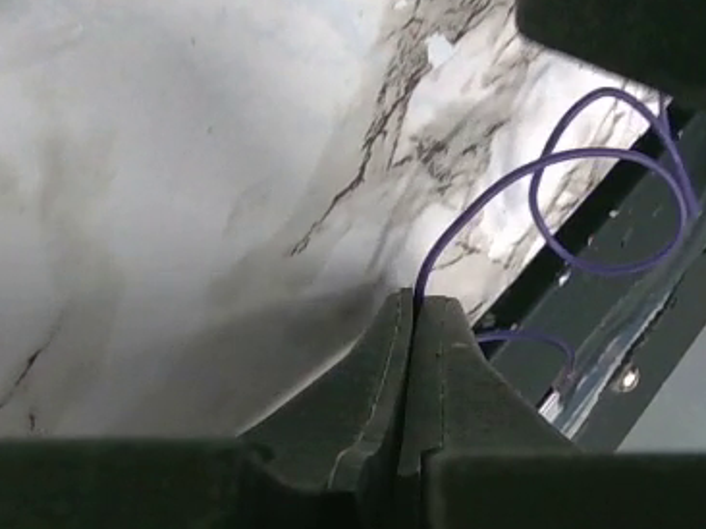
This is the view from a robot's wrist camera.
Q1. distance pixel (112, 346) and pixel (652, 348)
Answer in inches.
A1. It's about 8.5 inches.

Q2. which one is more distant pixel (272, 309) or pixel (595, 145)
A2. Pixel (595, 145) is deeper.

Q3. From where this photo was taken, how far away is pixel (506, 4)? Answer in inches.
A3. It's 5.5 inches away.

